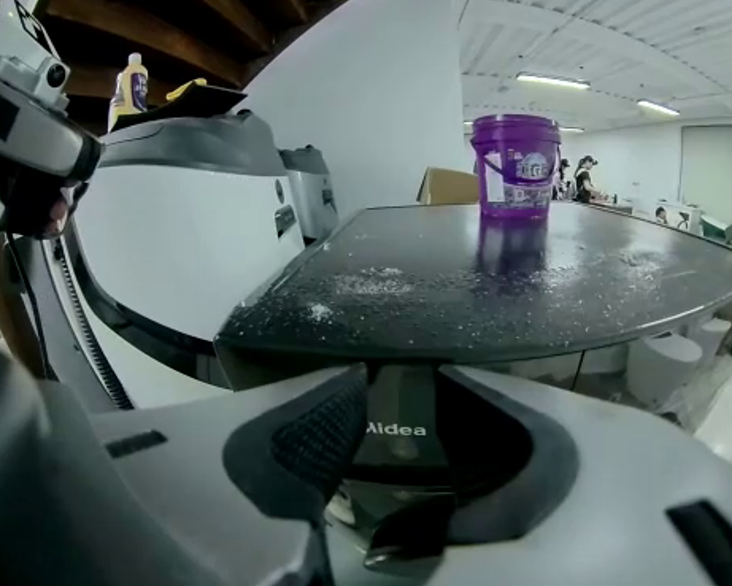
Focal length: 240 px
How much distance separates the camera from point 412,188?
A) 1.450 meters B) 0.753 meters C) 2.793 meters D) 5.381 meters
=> A)
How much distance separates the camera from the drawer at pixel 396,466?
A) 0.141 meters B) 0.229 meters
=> A)
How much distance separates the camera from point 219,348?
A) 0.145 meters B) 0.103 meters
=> A)
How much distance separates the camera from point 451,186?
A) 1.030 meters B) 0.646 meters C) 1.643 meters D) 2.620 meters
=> A)
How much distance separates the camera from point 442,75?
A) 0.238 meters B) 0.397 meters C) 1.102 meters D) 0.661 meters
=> C)
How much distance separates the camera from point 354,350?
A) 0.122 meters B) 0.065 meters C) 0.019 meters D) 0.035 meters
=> A)
